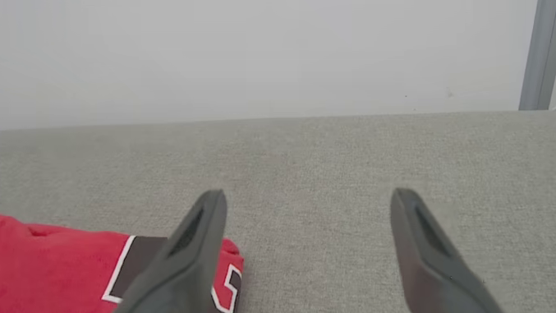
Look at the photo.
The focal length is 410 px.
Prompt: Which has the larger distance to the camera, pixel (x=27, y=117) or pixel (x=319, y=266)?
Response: pixel (x=27, y=117)

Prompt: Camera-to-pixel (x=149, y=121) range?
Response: around 27.9 in

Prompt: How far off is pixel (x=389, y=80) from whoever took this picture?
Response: around 24.1 in

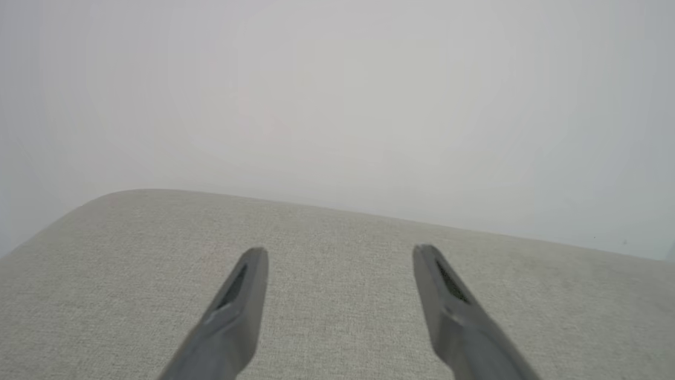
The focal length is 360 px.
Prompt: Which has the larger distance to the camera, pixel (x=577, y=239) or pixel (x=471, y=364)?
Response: pixel (x=577, y=239)

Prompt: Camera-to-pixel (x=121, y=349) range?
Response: around 9.5 in

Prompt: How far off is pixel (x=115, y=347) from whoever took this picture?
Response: around 9.5 in

